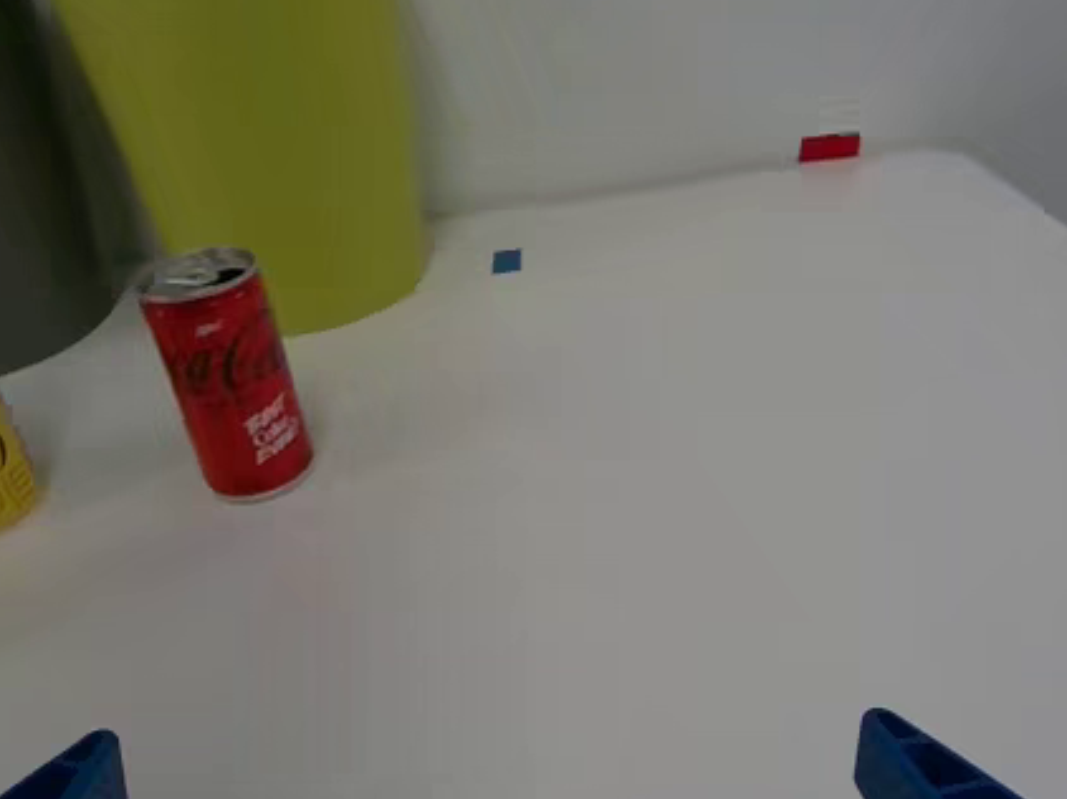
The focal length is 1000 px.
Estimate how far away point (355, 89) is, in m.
0.542
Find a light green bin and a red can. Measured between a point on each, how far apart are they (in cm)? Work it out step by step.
Light green bin: at (246, 92), depth ≈ 51.4 cm
Red can: at (223, 370), depth ≈ 41.7 cm
Offset in the image plane ≈ 15.5 cm
Depth offset = 51.4 - 41.7 = 9.7 cm
Distance = √(offset in the image plane² + depth offset²) = √(15.5² + 9.7²) = 18.3 cm
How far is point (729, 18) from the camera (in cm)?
65.0
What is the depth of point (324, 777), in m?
0.316
